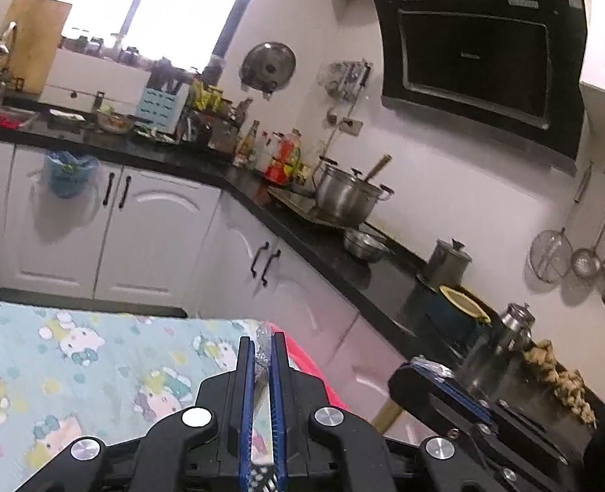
Query: Report the depth value at the light blue cartoon-cat tablecloth at column 26, row 376.
Result: 35.9 centimeters
Query: how far away is the point at column 531, row 270 from the camera in this shot
Result: 97.5 centimeters
Query: Verify: the point at column 74, row 171 has smaller depth from the camera than the point at column 514, row 477.
Result: No
Query: What depth does the camera see the point at column 122, row 172 at?
Result: 112.6 centimeters
Query: distance from camera to the point at column 38, row 146?
Result: 90.6 centimeters
Query: What's the depth to the point at column 140, row 38?
Result: 144.8 centimeters
Query: How far is the point at column 176, row 395 from where the picture was taken?
Result: 48.4 centimeters
